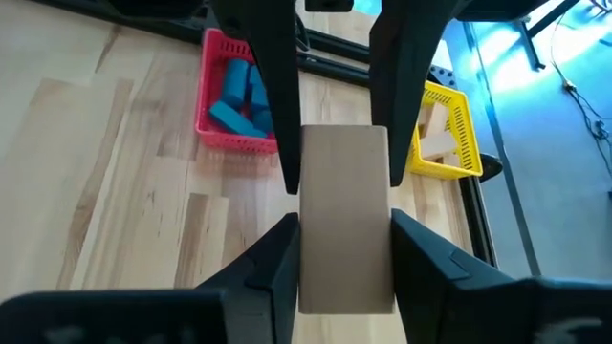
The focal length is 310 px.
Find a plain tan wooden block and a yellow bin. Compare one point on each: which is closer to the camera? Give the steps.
Plain tan wooden block: at (345, 262), depth ≈ 9.9 cm
Yellow bin: at (438, 94), depth ≈ 50.9 cm
Compare the depths: 9.9 < 50.9
Closer to the camera: plain tan wooden block
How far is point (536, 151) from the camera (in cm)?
210.2
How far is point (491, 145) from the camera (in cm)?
195.9
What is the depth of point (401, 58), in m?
0.107
